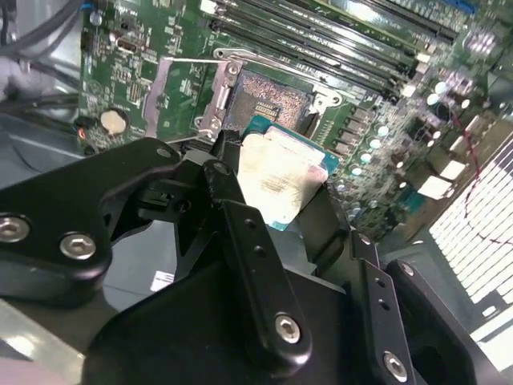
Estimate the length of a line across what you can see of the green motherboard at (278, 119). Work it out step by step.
Physical span ≈ 32.2 cm
Endpoints: (77, 119), (489, 119)
Span in the image = 489 − 77 = 412 px
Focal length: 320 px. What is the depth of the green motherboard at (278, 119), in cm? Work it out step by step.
Distance from the camera = focal length × physical span / span in the image = 320 × 32.2 / 412 = 25.0 cm
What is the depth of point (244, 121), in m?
0.26
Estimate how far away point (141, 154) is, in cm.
9.5
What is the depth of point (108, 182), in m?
0.08
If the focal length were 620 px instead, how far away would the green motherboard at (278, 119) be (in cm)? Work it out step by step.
Distance from the camera = focal length × physical span / span in the image = 620 × 32.2 / 412 = 48.5 cm
